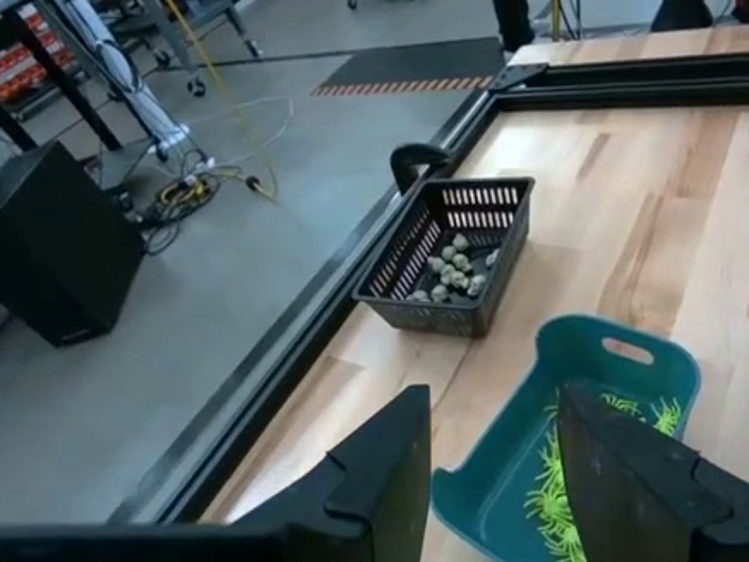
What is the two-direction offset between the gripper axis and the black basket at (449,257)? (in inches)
left 0.3; down 2.7

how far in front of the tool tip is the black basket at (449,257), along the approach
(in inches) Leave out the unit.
15.5

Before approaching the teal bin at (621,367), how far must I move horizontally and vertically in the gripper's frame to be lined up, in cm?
right 10.0; down 9.7

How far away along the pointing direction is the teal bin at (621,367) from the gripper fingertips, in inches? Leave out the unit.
8.8

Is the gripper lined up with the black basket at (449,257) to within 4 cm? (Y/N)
N

